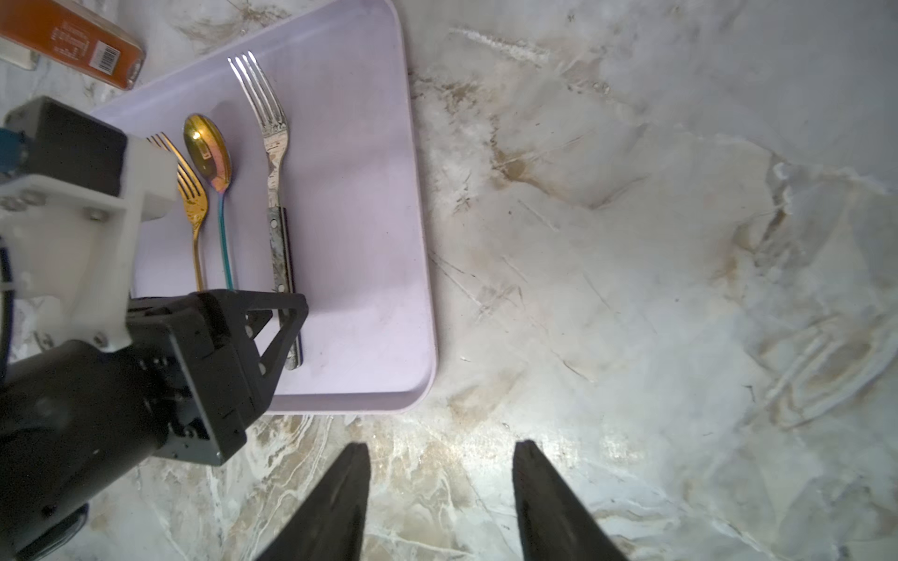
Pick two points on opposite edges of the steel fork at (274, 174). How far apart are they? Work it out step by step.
True span ~ 15.0 cm
Edge pixels: (249, 51), (289, 245)
Apparent span = sqrt((289 - 249)**2 + (245 - 51)**2) = 198 px
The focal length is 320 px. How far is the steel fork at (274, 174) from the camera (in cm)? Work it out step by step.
Depth = focal length * true span / apparent span = 320 * 15.0 / 198 = 24.2 cm
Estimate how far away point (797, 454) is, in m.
0.156
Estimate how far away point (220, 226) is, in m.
0.259
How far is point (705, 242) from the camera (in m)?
0.167
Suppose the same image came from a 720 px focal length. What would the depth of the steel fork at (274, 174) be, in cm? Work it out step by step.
Depth = focal length * true span / apparent span = 720 * 15.0 / 198 = 54.5 cm
